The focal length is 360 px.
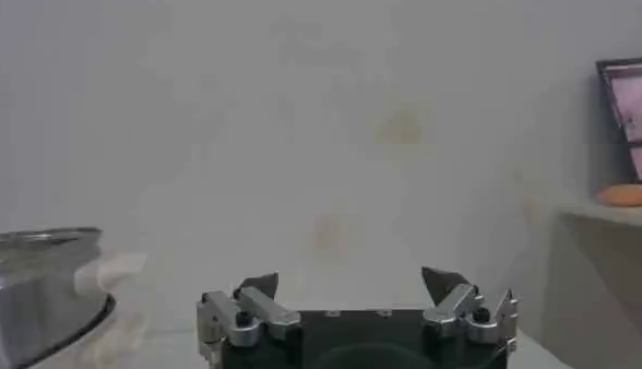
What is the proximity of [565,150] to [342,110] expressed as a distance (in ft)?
1.40

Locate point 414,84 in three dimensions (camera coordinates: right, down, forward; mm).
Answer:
(165, -176, 627)

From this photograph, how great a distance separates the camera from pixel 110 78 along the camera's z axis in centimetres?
60.2

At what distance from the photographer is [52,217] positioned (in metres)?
0.61

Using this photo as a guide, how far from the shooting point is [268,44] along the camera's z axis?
24.07 inches

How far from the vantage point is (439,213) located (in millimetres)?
637

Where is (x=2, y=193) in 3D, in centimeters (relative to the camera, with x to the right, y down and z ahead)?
(-52.6, 1.6, 60.0)

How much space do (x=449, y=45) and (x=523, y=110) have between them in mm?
183

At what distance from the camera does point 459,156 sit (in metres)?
0.64

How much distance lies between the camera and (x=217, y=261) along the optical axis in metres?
0.62

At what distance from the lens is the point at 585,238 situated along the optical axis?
65.5 cm

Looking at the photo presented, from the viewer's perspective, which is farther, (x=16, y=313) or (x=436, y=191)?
(x=436, y=191)

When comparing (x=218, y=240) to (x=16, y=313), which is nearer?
(x=16, y=313)

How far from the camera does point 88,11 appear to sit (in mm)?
597

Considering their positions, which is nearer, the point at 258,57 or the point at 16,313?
the point at 16,313

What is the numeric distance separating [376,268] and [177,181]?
37.8 cm

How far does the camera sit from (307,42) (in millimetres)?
614

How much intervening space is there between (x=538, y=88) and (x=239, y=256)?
0.62 metres

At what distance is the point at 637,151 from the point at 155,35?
2.792 ft

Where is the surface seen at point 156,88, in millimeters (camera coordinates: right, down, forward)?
(-275, -159, 607)

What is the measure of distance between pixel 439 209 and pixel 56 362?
56.2 cm
